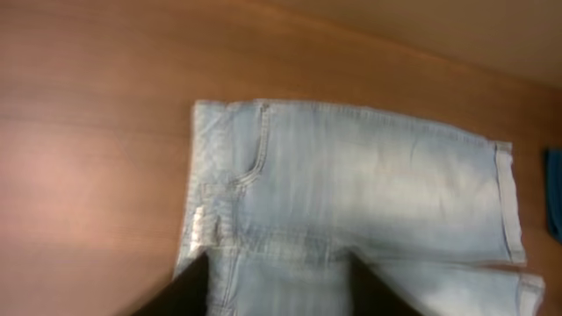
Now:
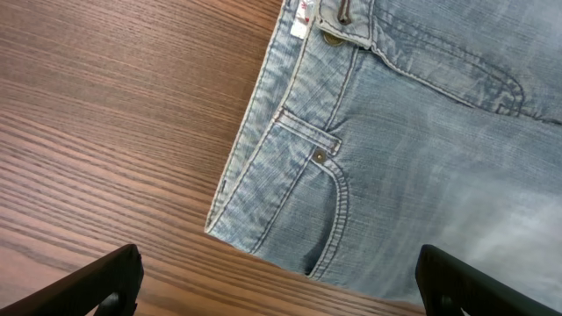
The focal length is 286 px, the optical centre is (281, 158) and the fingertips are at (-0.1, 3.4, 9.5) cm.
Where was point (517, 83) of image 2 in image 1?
[334, 238]
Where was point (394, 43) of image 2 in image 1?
[253, 239]
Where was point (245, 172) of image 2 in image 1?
out of view
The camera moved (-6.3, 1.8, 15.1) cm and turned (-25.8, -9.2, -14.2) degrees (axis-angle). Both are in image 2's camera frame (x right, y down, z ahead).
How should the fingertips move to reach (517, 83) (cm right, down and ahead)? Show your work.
In image 1: (334, 238)
Lens distortion: small
Corrected for the turn = (334, 238) rotated by (25.8, 9.2, 14.2) degrees = (375, 125)
Shift in x = 375 - 517 = -142 px
Pixels from centre = 375 - 281 = 94 px
Depth = (focal length · move right - pixels from centre · move ahead) / shift = (286 · (-6.3) - 94 · 15.1) / (-142) = (-1801.8 - 1419.4) / (-142) = -3221.2 / (-142) = 22.7 cm
Right of the camera ≈ 19.0 cm
Down from the camera ≈ -6.0 cm
Offset = (right, down, depth) - fingertips = (19.0, -6.0, 22.7) - (-0.1, 3.4, 9.5) = (19.1, -9.4, 13.2) cm
Between the fingers? no
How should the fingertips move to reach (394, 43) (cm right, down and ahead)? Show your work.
In image 1: (253, 239)
Lens distortion: small
Corrected for the turn = (253, 239) rotated by (25.8, 9.2, 14.2) degrees = (297, 105)
Shift in x = 297 - 394 = -97 px
Pixels from centre = 297 - 281 = 16 px
Depth = (focal length · move right - pixels from centre · move ahead) / shift = (286 · (-6.3) - 16 · 15.1) / (-97) = (-1801.8 - 241.6) / (-97) = -2043.4 / (-97) = 21.1 cm
Right of the camera ≈ 8.4 cm
Down from the camera ≈ -8.6 cm
Offset = (right, down, depth) - fingertips = (8.4, -8.6, 21.1) - (-0.1, 3.4, 9.5) = (8.5, -12.0, 11.6) cm
Between the fingers? no
